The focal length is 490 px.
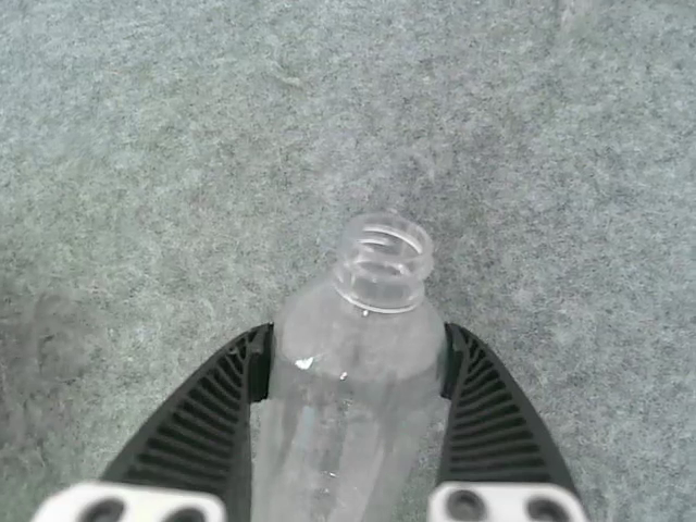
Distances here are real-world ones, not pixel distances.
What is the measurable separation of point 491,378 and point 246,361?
5.8 centimetres

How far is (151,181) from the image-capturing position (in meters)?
0.281

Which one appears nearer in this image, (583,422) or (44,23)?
(583,422)

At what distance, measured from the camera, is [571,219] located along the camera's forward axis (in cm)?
24.4

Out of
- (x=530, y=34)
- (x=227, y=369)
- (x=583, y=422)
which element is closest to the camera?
(x=227, y=369)

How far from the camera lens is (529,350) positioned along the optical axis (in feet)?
0.737

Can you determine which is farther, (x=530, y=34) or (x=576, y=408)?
(x=530, y=34)

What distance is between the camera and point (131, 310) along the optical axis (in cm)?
25.5

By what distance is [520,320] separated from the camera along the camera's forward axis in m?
0.230

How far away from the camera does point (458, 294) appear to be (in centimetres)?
23.8

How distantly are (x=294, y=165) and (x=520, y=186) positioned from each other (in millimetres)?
122

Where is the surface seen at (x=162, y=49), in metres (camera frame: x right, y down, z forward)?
(-0.124, -0.135, 0.314)

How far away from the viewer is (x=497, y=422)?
9.6 centimetres

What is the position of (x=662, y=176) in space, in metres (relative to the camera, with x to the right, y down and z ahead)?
(0.152, -0.043, 0.245)

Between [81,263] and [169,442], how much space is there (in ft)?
0.706

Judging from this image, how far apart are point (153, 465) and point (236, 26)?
29.6 centimetres

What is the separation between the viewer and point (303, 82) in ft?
0.956

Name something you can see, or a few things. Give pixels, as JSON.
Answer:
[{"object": "clear bottle", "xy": [363, 338]}]
